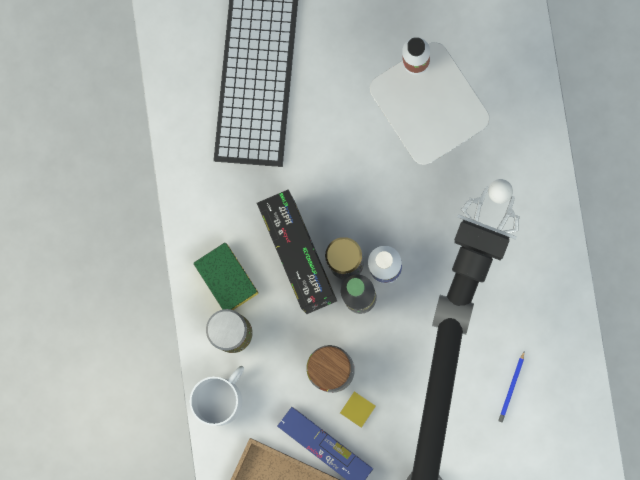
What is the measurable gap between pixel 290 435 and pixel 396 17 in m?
0.808

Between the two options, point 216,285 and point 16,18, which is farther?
point 16,18

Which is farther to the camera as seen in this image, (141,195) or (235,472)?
(141,195)

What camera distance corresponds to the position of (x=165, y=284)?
4003 mm

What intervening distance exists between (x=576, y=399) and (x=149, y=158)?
1.422m

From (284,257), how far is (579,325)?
1.848 feet

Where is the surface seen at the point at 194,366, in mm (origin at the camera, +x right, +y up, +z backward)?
(-233, -235, -3088)

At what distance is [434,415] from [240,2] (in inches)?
35.37

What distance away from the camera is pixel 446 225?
10.138ft

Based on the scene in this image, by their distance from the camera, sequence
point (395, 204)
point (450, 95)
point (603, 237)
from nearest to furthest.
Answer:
point (450, 95), point (395, 204), point (603, 237)

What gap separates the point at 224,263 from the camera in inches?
120.88

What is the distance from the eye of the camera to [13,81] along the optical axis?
4084mm

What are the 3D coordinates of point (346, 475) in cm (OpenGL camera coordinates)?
(4.8, -42.6, -301.0)

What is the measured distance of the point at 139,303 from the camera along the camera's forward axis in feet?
13.127

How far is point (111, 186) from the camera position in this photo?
4.038m

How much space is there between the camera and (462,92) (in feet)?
9.536

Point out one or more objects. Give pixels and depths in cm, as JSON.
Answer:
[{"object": "tile", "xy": [357, 409], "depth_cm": 305.4}, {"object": "bottle", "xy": [385, 264], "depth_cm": 295.1}]

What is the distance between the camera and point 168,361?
13.060 ft
